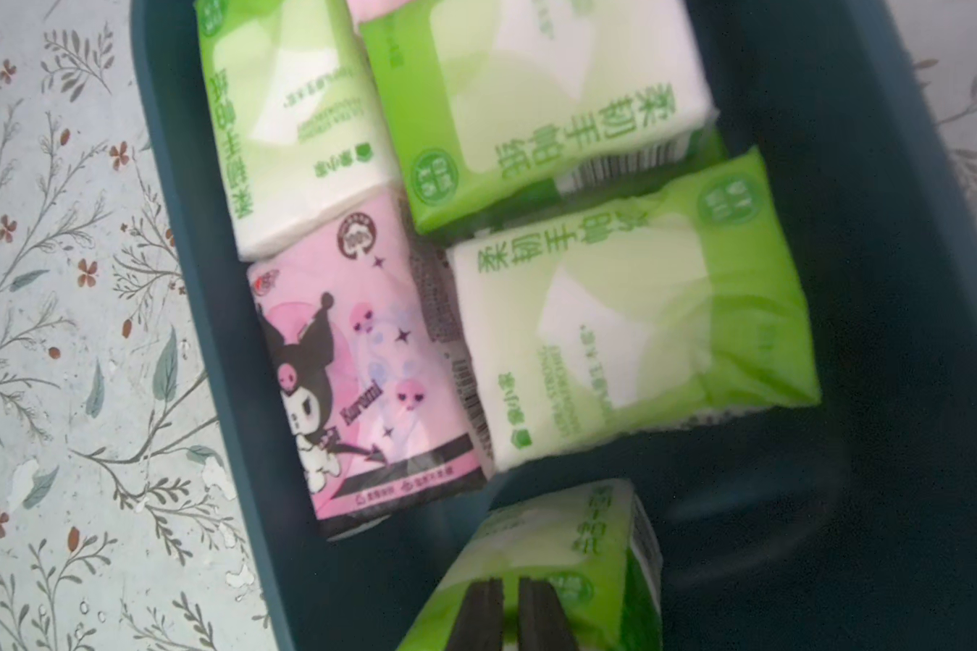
To approach the green pack near [638, 316] from the side facing the pink pack near [353, 295], do I come in from the right or left, in the camera view? -> left
With pixel columns counted from the left edge, is the centre column minus the green pack near [638, 316]'s column negative or positive? -> negative
If someone named the wrong side of the pink pack near [353, 295] for the green-and-white pack near [541, 80] from the camera's view, which side would a correction say: left or right? -> right
